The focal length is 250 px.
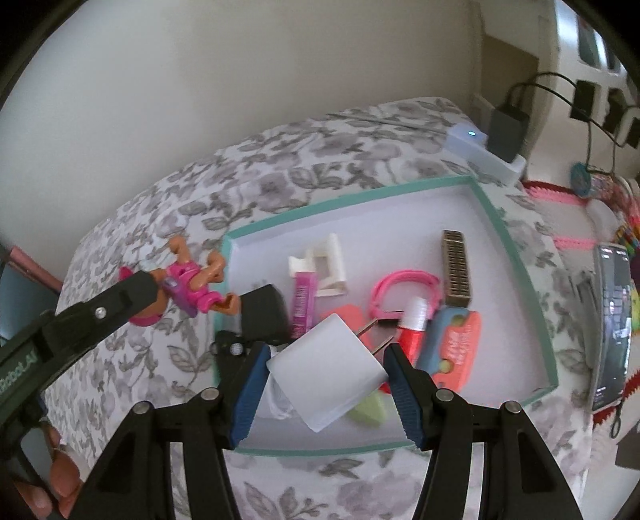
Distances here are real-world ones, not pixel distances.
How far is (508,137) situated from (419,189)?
136mm

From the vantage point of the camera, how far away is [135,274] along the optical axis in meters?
0.095

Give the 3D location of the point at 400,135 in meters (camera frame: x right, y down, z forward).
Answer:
(0.113, -0.218, 0.307)

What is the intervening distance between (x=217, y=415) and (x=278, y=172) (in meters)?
0.316

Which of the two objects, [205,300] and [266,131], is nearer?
[205,300]

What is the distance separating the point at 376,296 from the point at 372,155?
20.9 centimetres

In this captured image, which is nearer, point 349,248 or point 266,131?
point 349,248

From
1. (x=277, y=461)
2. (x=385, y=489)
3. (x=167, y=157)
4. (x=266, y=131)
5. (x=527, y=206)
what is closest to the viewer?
(x=385, y=489)

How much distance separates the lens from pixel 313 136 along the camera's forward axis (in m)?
0.353

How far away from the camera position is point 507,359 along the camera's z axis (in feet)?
0.520

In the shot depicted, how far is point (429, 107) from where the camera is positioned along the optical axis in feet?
1.083

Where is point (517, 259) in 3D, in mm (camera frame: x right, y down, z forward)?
(171, -20, 169)

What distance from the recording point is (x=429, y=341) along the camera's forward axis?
0.563ft

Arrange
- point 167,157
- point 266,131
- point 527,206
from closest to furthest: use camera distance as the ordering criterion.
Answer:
point 527,206 < point 266,131 < point 167,157

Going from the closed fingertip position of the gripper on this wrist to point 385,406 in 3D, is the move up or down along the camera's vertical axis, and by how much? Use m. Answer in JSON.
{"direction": "down", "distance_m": 0.062}

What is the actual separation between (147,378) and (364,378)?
304 mm

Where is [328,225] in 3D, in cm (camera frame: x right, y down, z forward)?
(0.4, -6.0, 26.0)

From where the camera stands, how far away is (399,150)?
0.290 m

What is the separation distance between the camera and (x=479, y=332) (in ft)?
0.530

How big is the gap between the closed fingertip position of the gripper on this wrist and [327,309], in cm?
9.3

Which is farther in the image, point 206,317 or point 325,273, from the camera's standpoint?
point 206,317

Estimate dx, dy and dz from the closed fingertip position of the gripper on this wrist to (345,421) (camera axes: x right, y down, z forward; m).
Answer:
(0.016, 0.076, 0.047)

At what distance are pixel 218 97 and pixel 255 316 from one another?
1.482ft

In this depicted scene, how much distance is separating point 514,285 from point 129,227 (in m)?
0.683

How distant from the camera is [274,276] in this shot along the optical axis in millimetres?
251

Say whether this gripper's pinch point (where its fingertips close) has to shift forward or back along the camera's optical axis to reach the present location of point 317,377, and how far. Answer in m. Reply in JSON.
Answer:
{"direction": "back", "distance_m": 0.034}

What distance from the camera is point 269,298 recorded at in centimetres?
21.1
